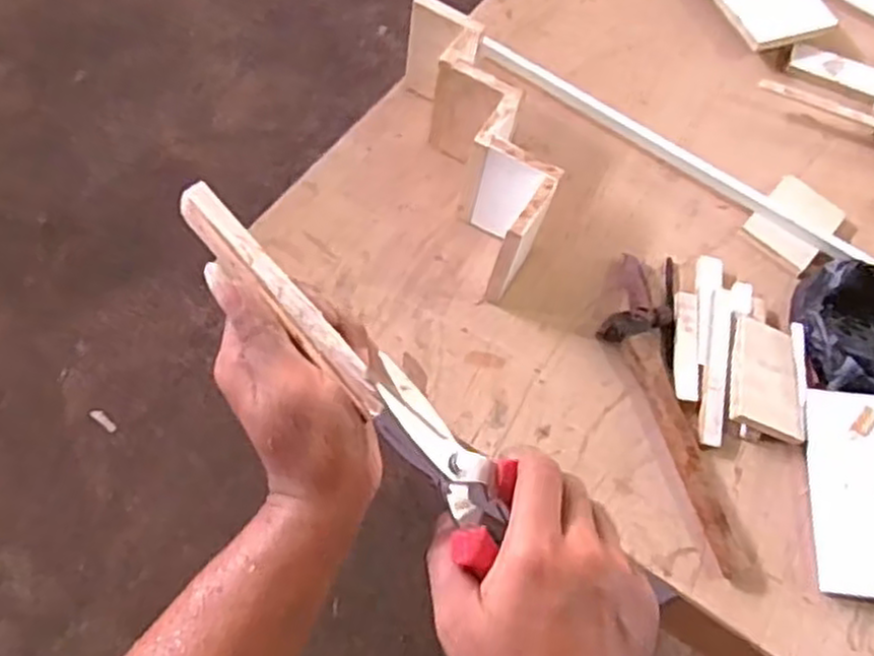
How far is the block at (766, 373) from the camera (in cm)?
87.1
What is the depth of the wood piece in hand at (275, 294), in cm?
37.6
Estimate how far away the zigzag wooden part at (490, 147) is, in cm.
92.2
